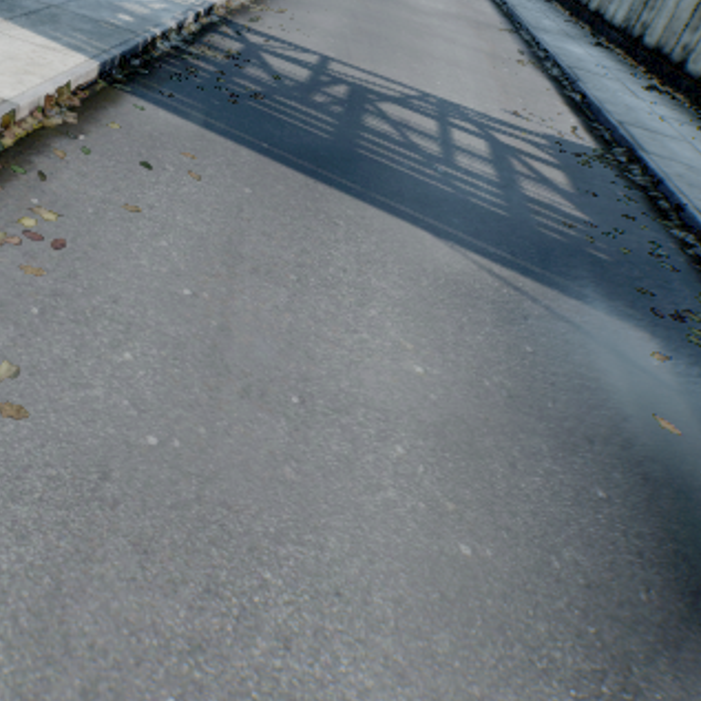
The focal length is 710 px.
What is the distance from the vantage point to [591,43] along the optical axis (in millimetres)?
22871

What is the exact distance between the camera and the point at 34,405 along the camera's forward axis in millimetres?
3639

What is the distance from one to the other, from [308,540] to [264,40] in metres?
10.1

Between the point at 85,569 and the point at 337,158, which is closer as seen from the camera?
the point at 85,569

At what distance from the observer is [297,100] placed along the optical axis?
932 cm

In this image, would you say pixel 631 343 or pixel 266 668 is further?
pixel 631 343

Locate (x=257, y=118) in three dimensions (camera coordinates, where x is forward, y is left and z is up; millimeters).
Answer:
(8256, 1126, 2842)

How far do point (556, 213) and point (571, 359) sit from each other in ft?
10.9

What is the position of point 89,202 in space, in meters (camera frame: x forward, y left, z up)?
(5.41, 2.13, 1.20)

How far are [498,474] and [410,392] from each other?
72 centimetres

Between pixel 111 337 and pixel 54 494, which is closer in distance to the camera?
pixel 54 494

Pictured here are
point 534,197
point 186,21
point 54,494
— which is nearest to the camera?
point 54,494

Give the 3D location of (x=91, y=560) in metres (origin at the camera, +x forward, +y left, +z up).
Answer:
(3.14, 1.14, -0.89)

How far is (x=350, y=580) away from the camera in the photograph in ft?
11.9

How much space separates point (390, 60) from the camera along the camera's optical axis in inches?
517

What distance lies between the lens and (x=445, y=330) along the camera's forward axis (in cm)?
574

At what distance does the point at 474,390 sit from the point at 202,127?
4.28 m

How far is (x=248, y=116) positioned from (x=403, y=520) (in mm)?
5781

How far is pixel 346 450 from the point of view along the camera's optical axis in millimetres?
4287

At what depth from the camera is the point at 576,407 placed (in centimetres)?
552

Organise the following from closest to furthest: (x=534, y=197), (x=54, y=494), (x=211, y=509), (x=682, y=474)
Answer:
(x=54, y=494), (x=211, y=509), (x=682, y=474), (x=534, y=197)

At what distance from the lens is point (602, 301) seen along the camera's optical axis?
7164mm

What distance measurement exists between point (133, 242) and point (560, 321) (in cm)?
370
